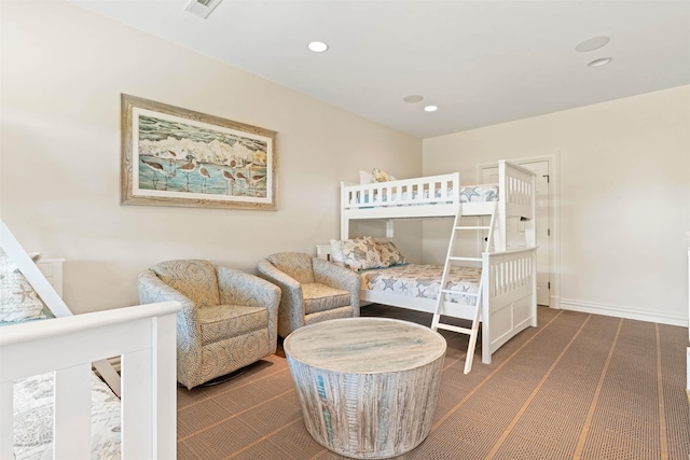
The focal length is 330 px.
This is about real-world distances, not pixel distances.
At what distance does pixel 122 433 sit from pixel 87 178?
2197 mm

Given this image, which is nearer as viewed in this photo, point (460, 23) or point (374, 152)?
point (460, 23)

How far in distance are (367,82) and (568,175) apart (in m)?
2.88

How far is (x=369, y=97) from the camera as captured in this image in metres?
3.82

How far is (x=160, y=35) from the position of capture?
8.61 ft

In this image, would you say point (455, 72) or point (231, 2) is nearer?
point (231, 2)

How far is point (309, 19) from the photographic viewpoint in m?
2.40

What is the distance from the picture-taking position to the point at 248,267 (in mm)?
3230

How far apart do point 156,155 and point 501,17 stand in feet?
9.23

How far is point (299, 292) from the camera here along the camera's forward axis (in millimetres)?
2729

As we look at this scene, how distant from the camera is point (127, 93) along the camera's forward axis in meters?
2.49

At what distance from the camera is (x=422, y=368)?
1495 mm

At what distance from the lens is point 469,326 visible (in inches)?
138

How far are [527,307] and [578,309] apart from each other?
1.24 meters

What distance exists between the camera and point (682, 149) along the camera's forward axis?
3.53 m

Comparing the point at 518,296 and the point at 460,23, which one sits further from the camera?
the point at 518,296

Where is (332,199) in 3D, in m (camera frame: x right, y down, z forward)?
(-0.15, -0.38, 4.10)

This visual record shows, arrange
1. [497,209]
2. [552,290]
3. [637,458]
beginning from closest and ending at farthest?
[637,458] → [497,209] → [552,290]

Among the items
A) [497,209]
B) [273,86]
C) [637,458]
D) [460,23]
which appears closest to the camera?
[637,458]

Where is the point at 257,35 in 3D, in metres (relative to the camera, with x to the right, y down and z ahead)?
(-0.69, -1.54, 2.60)

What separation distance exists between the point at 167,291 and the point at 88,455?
5.11ft

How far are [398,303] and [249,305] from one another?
4.72ft

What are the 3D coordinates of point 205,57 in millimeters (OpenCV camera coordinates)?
(-1239, -1530, 2918)
